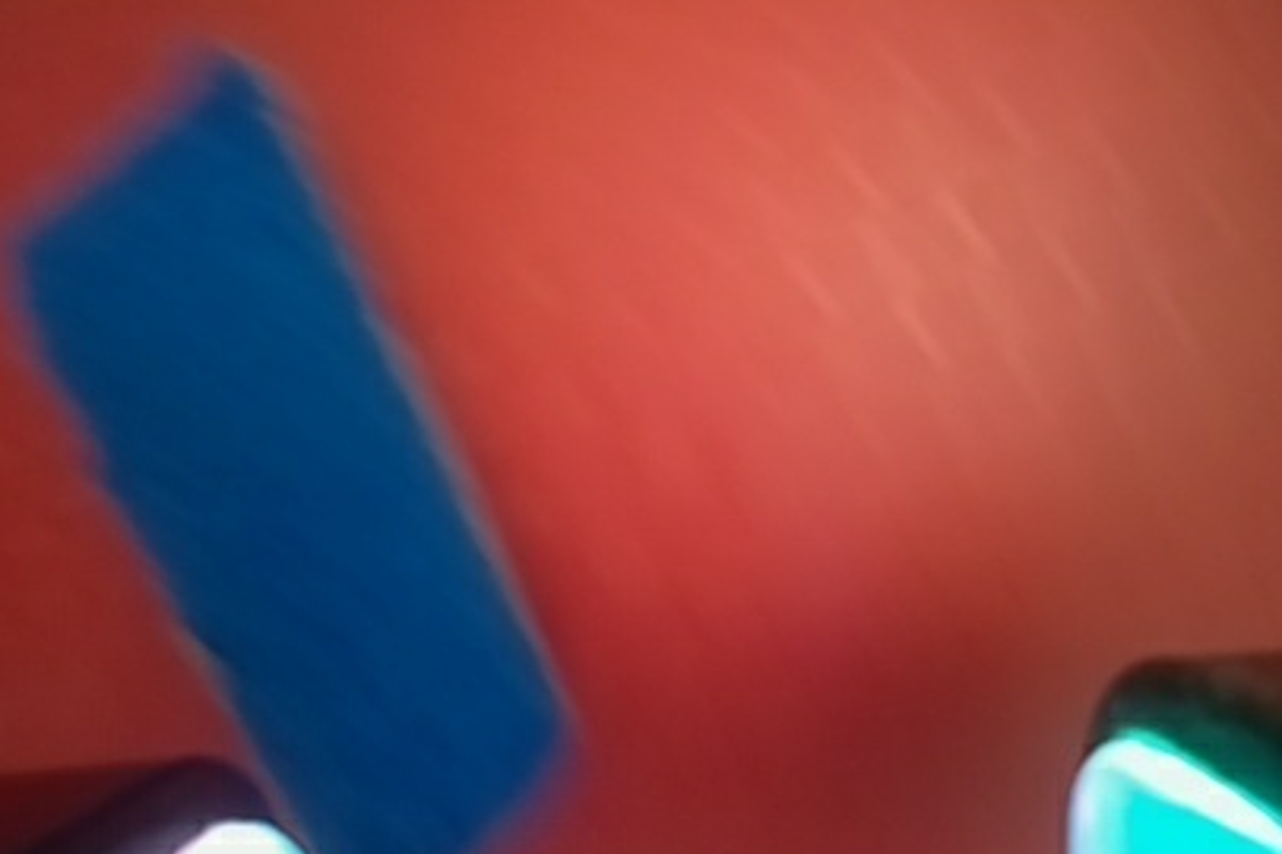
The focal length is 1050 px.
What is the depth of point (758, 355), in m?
0.11
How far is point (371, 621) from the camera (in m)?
0.11
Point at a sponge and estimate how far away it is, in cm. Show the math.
Location: (289, 476)
Opposite edges: (152, 559), (428, 425)
Size in the image = sqrt((428 - 152)^2 + (559 - 425)^2) = 307 px
Actual size: about 3.3 cm
Depth = focal length * actual size / size in the image = 1050 * 3.3 / 307 = 11.3 cm
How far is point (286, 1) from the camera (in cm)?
10.7
